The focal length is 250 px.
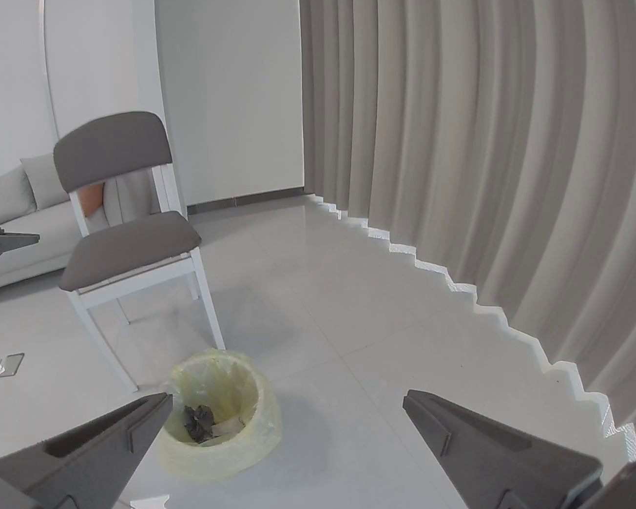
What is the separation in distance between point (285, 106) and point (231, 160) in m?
0.727

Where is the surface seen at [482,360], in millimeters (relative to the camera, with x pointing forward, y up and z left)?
(834, -387, -640)

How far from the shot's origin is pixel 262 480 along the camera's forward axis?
481 millimetres

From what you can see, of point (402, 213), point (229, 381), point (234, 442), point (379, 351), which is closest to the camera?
point (234, 442)

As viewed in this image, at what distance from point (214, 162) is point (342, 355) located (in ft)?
6.177

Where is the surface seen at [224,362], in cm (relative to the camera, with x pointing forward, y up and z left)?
(54.8, -26.0, 22.3)

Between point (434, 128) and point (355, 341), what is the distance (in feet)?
3.519

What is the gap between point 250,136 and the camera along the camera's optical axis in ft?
6.859

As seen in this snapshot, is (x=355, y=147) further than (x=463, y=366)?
Yes

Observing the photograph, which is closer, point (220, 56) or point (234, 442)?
point (234, 442)

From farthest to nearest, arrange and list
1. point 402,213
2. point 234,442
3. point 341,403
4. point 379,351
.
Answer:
point 402,213 → point 379,351 → point 341,403 → point 234,442

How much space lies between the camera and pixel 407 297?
1.257 m

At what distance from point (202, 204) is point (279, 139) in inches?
36.77

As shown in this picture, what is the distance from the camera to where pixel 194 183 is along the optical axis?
196.9 centimetres

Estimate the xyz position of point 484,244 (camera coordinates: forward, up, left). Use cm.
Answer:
(109.2, 5.3, -78.5)

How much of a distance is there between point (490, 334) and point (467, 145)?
2.717 ft

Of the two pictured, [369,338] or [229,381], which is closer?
[229,381]

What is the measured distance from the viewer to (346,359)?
35.09 inches

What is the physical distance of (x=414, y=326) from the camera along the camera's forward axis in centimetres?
104.8

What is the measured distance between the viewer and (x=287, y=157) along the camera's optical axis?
91.88 inches

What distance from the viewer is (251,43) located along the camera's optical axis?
180.0cm

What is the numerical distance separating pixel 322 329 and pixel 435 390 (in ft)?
1.658

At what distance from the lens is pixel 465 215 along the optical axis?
112.1 cm
